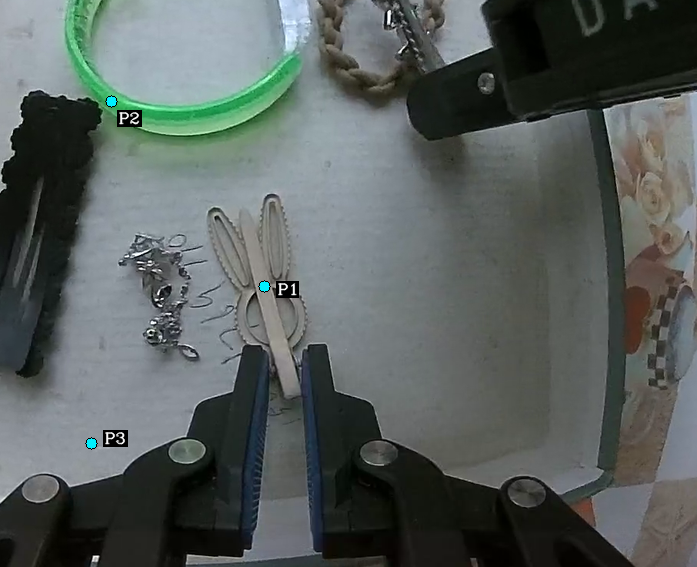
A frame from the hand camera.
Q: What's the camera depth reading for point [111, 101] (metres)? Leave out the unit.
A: 0.109
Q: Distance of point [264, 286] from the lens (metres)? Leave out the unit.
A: 0.130
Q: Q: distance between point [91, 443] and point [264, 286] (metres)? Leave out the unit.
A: 0.071
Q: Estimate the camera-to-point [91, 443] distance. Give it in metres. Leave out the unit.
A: 0.121
